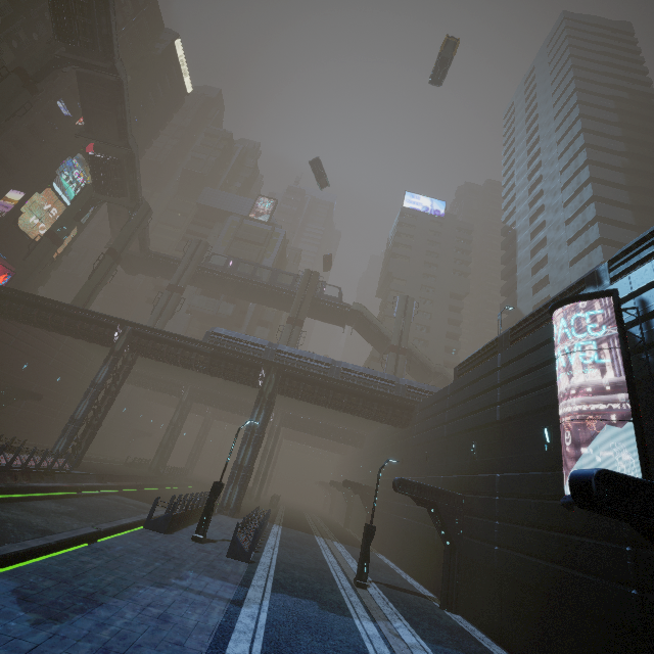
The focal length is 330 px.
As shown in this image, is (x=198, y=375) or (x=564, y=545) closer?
(x=564, y=545)

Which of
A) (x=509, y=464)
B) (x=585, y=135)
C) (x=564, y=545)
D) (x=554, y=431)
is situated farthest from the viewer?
(x=585, y=135)

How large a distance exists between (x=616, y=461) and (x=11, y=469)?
28.8m

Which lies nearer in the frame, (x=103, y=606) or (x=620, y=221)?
(x=103, y=606)

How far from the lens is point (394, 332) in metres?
43.7

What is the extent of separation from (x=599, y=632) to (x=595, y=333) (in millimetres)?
8597

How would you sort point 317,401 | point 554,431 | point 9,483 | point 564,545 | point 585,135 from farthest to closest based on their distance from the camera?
point 585,135, point 317,401, point 9,483, point 554,431, point 564,545

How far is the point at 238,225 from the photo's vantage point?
66.0 metres

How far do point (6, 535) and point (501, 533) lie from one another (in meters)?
19.4

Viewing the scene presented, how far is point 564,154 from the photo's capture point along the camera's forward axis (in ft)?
138

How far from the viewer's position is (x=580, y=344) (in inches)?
467

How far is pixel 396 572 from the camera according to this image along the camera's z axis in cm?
2084

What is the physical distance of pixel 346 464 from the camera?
187 feet

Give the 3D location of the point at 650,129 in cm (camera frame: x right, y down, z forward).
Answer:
(4102, -2508, 4147)

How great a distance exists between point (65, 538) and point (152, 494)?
2484 cm

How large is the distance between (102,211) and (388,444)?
283ft

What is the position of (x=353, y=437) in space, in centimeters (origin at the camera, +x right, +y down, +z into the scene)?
(371, 1577, 4650)

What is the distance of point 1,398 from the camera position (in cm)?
3259

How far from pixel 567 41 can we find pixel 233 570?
7581 centimetres

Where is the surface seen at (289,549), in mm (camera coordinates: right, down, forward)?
(-2140, 12755, 18766)

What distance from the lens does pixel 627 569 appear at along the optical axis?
8.30 metres

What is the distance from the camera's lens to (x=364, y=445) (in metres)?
46.5

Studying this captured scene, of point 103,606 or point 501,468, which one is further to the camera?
point 501,468
